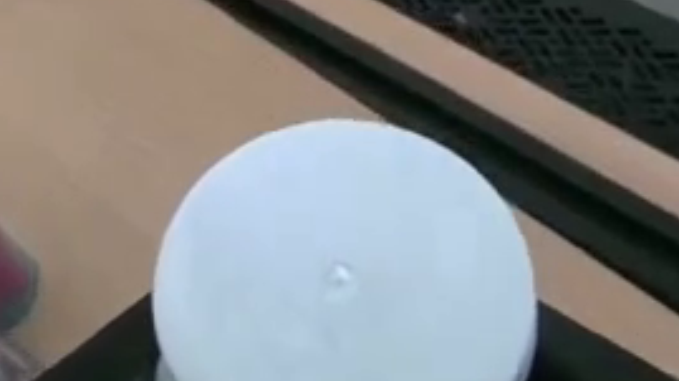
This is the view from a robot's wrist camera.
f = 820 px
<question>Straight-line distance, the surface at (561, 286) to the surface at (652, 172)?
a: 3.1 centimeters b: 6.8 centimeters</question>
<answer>b</answer>
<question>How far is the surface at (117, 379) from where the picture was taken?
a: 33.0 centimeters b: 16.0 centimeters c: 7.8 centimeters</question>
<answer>c</answer>
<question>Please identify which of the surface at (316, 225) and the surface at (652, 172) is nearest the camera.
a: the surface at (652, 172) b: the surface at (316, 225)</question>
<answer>b</answer>
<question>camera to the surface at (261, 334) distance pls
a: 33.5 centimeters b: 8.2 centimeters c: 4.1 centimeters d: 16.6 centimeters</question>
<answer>b</answer>
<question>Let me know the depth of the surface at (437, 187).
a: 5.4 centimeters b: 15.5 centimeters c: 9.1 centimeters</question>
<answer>c</answer>
